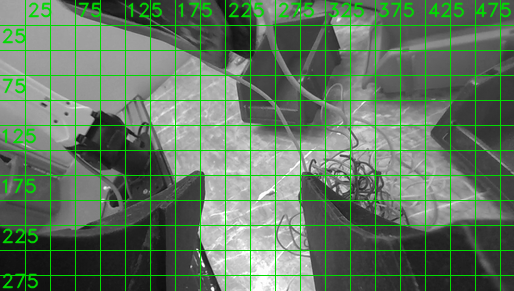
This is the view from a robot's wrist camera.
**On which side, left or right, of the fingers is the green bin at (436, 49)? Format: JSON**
{"estimate": "right"}

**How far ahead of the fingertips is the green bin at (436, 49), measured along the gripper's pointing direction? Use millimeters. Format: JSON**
{"estimate_mm": 171}

